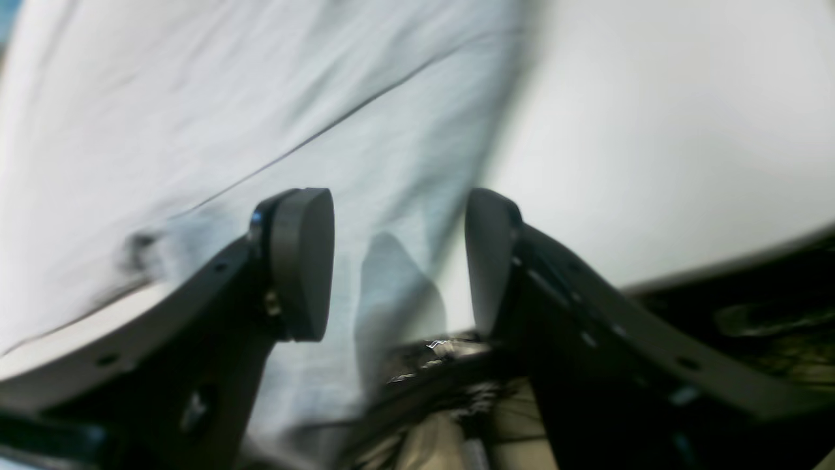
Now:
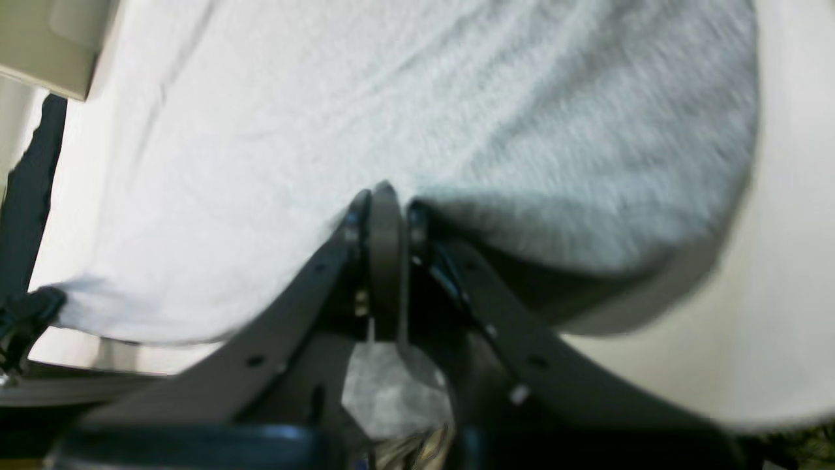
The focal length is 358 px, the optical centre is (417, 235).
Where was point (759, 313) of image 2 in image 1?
[636, 168]
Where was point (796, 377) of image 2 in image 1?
[690, 228]
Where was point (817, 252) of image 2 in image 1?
[681, 86]
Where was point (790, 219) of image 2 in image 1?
[648, 58]
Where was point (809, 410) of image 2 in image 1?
[712, 261]
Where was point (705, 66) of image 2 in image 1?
out of view
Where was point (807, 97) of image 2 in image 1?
out of view
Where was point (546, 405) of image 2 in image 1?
on the gripper
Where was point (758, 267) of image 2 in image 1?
[626, 119]
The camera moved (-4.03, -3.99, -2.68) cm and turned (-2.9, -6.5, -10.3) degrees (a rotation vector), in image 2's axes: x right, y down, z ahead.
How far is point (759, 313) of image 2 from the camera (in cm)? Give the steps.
Same point in image 1: (636, 168)
Lens distortion: small
With the camera's turn undone = (636, 168) rotated by (2.9, 6.5, 10.3) degrees = (710, 191)
Disparity in y = 191 − 313 = -122 px
Pixels from centre = 191 − 235 = -44 px
Depth = (focal length × move down − pixels from centre × move ahead) / disparity = (358 × (-3.99) − (-44) × (-2.68)) / (-122) = (-1428.42 − 117.92) / (-122) = -1546.34 / (-122) = 12.7 cm
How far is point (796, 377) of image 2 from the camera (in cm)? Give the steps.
Same point in image 1: (690, 228)
Lens distortion: too large to triangulate
Estimated depth ≈ 11.8 cm
